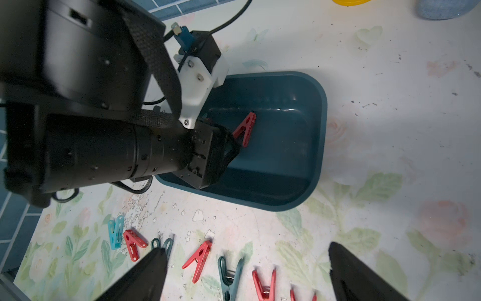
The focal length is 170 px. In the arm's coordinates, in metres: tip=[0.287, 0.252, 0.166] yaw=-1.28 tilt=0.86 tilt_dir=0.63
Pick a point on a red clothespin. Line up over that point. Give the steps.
Red clothespin: at (199, 256)
Going straight down, the gripper lands at: (283, 233)
Offset right in the picture ≈ -0.124 m
Offset up in the picture ≈ -0.034 m
Picture right, in the arm's axes = (cos(yaw), sin(yaw)) = (cos(-1.28), sin(-1.28)) = (0.287, -0.958)
Picture up, in the arm's axes = (-sin(yaw), cos(yaw)) = (0.958, 0.287)
Move = offset right * picture right + offset up * picture up = -0.124 * (0.287, -0.958) + (-0.034) * (0.958, 0.287) = (-0.068, 0.109) m
Target = tip + move = (0.287, 0.252) + (-0.068, 0.109) = (0.219, 0.361) m
Length of the move = sqrt((-0.068)^2 + 0.109^2) = 0.128 m
Lined up before the move (within 0.02 m)? 0.128 >= 0.02, so no
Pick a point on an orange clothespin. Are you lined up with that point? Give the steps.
Orange clothespin: at (134, 240)
Going straight down, the gripper lands at: (283, 233)
Offset right in the picture ≈ -0.262 m
Offset up in the picture ≈ -0.021 m
Picture right, in the arm's axes = (cos(yaw), sin(yaw)) = (cos(-1.28), sin(-1.28)) = (0.287, -0.958)
Picture up, in the arm's axes = (-sin(yaw), cos(yaw)) = (0.958, 0.287)
Move = offset right * picture right + offset up * picture up = -0.262 * (0.287, -0.958) + (-0.021) * (0.958, 0.287) = (-0.095, 0.245) m
Target = tip + move = (0.287, 0.252) + (-0.095, 0.245) = (0.192, 0.497) m
Length of the move = sqrt((-0.095)^2 + 0.245^2) = 0.263 m
Lined up (within 0.02 m)? 0.263 >= 0.02, so no
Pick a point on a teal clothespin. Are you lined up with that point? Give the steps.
Teal clothespin: at (116, 225)
Going straight down, the gripper lands at: (283, 233)
Offset right in the picture ≈ -0.322 m
Offset up in the picture ≈ 0.002 m
Picture right, in the arm's axes = (cos(yaw), sin(yaw)) = (cos(-1.28), sin(-1.28)) = (0.287, -0.958)
Picture up, in the arm's axes = (-sin(yaw), cos(yaw)) = (0.958, 0.287)
Move = offset right * picture right + offset up * picture up = -0.322 * (0.287, -0.958) + 0.002 * (0.958, 0.287) = (-0.090, 0.309) m
Target = tip + move = (0.287, 0.252) + (-0.090, 0.309) = (0.197, 0.561) m
Length of the move = sqrt((-0.090)^2 + 0.309^2) = 0.322 m
Lined up (within 0.02 m)? 0.322 >= 0.02, so no
